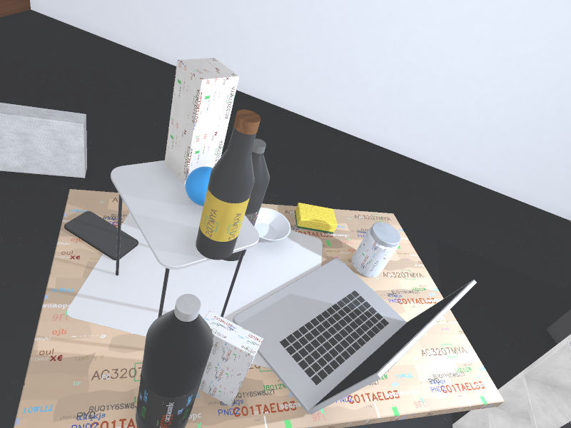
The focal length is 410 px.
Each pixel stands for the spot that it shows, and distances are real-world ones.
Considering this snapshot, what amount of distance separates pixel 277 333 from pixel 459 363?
445mm

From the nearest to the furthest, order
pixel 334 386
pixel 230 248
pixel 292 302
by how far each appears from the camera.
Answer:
pixel 230 248, pixel 334 386, pixel 292 302

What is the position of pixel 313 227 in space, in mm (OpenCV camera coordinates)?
(79, 37, 1153)

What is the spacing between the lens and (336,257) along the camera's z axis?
110.8 centimetres

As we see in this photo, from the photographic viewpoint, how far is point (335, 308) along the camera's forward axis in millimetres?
956

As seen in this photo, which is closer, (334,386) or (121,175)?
(121,175)

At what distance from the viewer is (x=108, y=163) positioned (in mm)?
2265

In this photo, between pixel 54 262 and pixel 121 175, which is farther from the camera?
pixel 54 262

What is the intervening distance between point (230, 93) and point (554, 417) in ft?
4.64

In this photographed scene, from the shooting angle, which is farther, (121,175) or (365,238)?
(365,238)

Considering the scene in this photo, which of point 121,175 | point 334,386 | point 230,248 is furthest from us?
point 334,386

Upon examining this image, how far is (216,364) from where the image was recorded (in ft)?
2.21

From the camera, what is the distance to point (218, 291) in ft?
2.99

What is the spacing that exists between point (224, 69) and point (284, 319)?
526 mm

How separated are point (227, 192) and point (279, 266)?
0.51m

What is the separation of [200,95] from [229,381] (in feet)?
1.54

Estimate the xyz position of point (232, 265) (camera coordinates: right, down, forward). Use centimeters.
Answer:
(-12.7, 12.3, 97.9)

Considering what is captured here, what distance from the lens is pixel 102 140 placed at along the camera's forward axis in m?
2.40

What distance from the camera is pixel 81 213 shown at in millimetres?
964

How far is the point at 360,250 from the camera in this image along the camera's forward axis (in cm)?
106.6

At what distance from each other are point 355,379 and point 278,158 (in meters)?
2.22

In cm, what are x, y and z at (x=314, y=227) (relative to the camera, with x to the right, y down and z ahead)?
(8.1, 3.7, 115.3)

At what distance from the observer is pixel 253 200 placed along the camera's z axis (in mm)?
872
